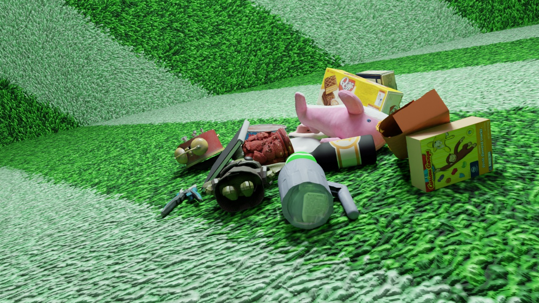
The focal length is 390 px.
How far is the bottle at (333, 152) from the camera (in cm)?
80.6
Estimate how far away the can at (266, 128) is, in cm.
111.0
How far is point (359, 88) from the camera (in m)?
0.984
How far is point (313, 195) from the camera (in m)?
0.580
